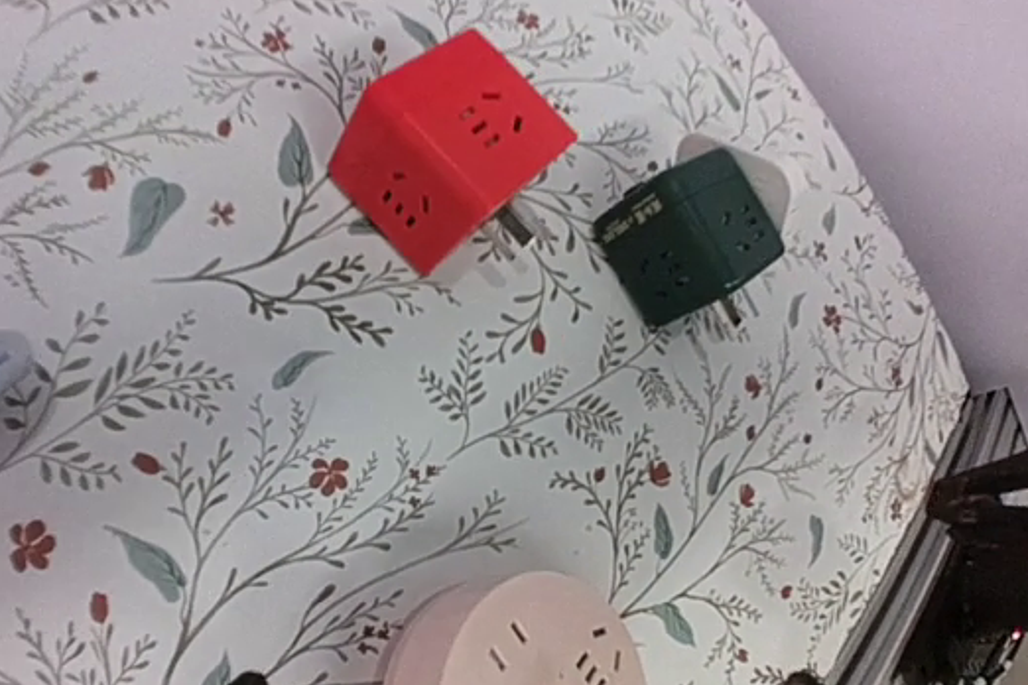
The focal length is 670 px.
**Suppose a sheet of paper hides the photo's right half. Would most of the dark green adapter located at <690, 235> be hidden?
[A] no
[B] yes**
B

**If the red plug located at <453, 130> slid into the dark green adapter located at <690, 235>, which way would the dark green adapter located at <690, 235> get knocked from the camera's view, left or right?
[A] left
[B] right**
B

